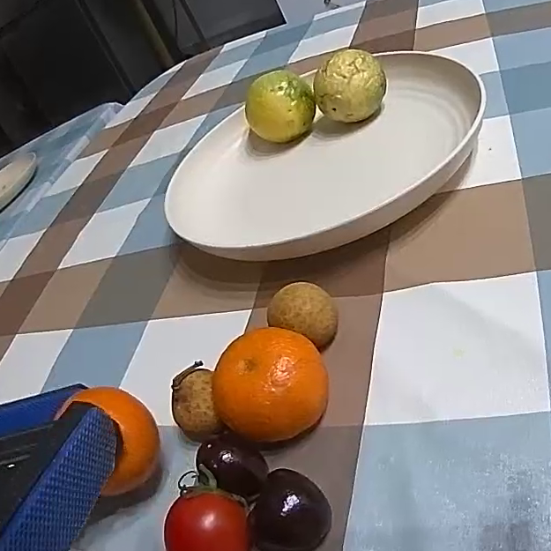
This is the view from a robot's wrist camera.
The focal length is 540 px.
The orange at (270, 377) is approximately 1.6 inches in width.
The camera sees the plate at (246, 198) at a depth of 13.2 inches.
